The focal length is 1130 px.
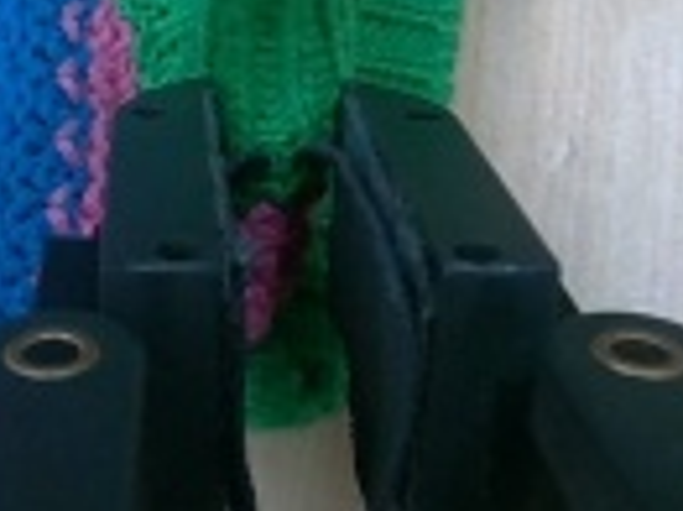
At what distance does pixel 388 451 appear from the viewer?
3.35 inches

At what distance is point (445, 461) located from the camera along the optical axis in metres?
0.083

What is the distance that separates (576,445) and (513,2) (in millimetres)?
68

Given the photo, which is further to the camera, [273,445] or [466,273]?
[273,445]

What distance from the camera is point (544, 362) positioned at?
0.077 m

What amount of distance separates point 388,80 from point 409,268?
0.105 ft

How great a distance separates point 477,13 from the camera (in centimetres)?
12.3

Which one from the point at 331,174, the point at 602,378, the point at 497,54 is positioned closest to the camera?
the point at 602,378

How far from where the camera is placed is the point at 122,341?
7.5 centimetres

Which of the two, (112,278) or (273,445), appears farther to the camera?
(273,445)

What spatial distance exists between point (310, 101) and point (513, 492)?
0.131 ft

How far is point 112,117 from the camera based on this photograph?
0.096 m

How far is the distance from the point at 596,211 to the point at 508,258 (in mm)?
45

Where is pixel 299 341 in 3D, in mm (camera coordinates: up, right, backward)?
(-8, -4, -102)

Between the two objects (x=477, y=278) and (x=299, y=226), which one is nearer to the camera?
(x=477, y=278)

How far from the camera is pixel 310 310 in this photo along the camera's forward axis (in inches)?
4.06

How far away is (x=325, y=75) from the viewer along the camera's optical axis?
0.105 metres

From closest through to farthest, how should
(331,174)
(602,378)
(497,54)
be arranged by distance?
(602,378)
(331,174)
(497,54)

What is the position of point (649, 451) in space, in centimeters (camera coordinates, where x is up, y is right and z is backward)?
(-1.1, 1.7, -6.8)

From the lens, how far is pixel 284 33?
10.4 centimetres

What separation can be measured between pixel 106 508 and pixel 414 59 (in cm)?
6.2

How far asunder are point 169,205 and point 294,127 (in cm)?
2.2

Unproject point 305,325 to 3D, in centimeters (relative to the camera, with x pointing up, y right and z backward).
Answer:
(-0.6, -0.4, -10.3)
